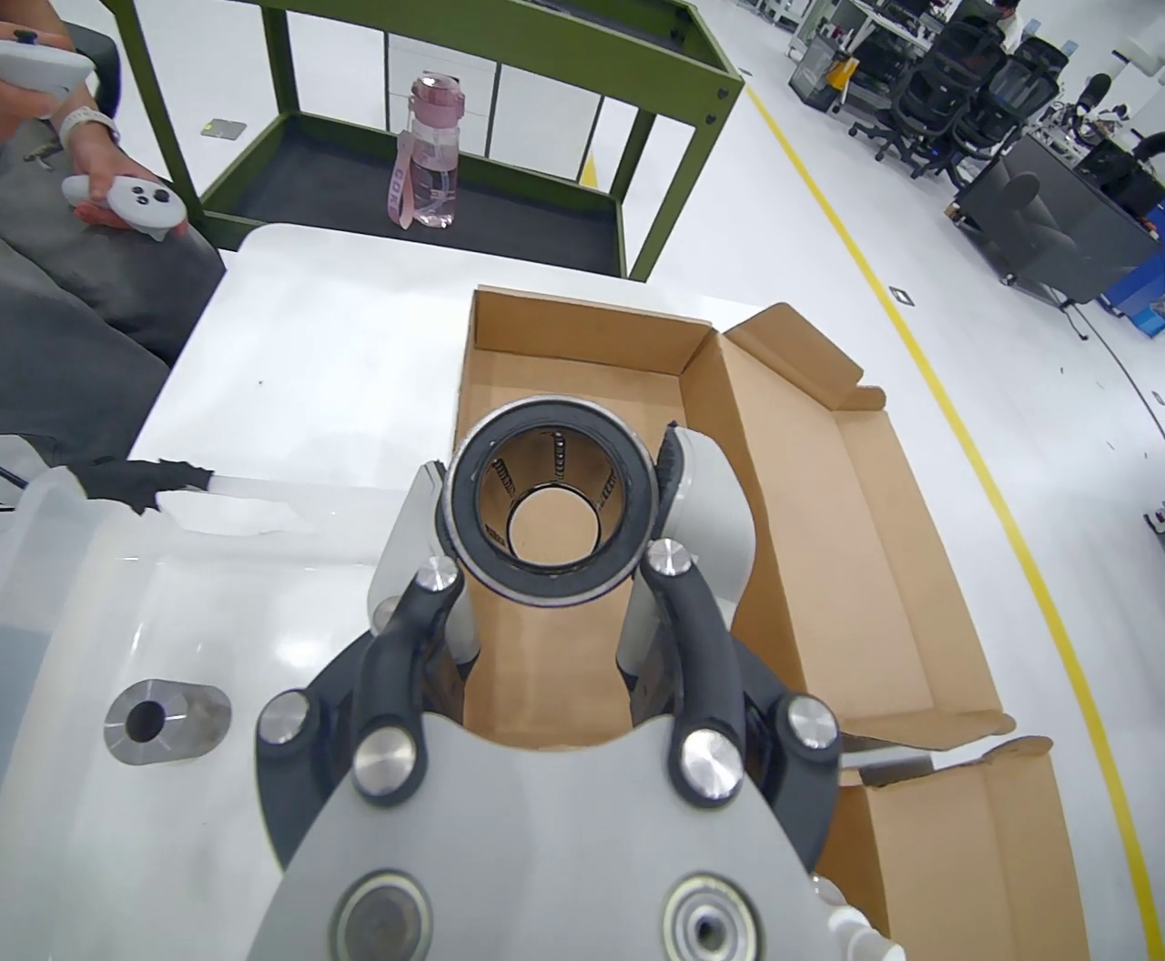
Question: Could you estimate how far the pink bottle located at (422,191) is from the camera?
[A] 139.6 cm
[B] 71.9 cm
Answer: B

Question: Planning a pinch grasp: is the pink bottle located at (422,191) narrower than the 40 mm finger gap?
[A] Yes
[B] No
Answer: B

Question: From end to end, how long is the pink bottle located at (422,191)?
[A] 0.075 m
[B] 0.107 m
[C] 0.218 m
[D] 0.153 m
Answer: C

